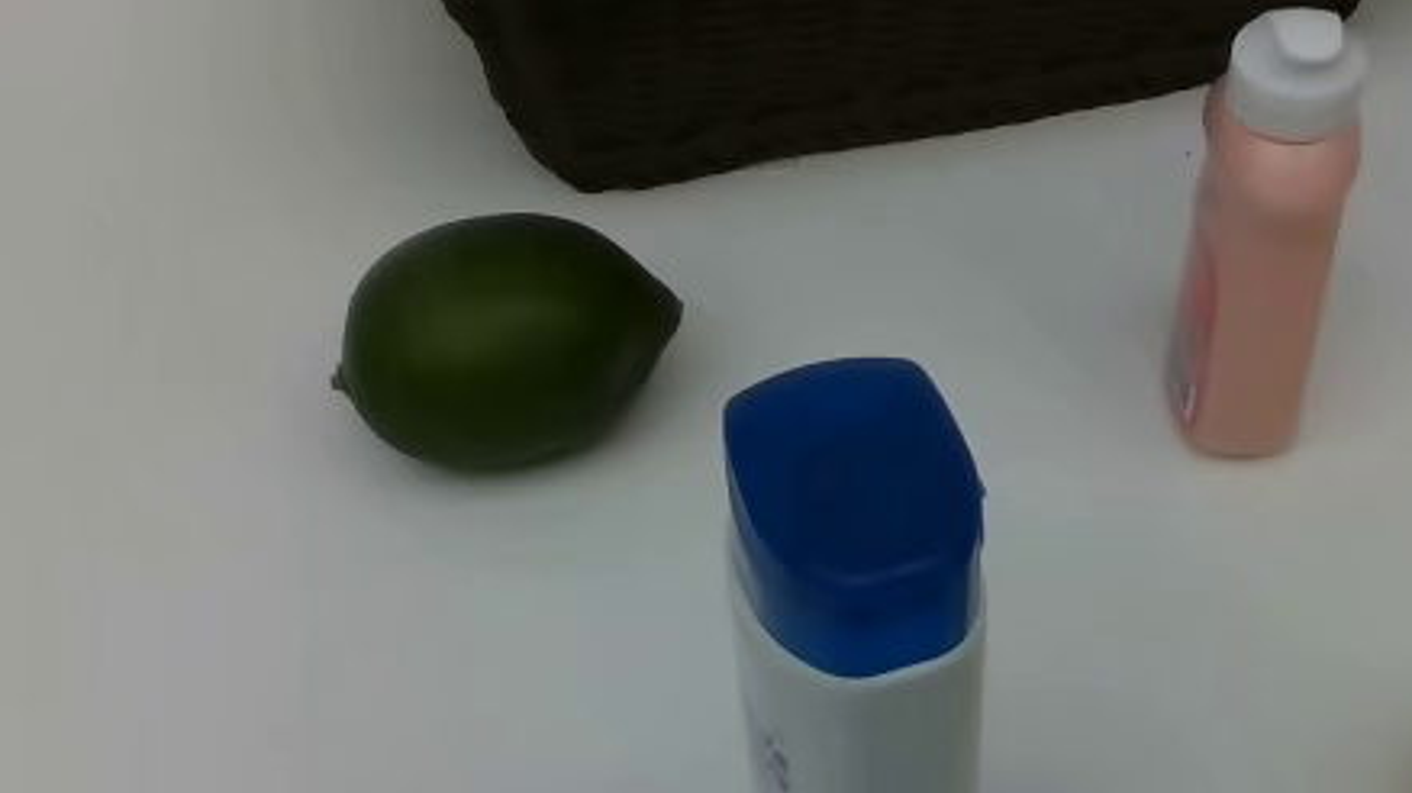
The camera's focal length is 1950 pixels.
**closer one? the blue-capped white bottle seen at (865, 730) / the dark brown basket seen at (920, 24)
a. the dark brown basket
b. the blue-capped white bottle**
b

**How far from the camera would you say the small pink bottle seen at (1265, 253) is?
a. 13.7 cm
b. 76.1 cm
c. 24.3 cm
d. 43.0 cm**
d

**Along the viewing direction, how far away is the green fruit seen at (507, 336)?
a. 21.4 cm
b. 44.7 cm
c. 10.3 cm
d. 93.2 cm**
b

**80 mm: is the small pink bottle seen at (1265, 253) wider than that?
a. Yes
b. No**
b

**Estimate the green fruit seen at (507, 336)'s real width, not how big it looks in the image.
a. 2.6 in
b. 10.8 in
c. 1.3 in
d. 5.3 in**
a

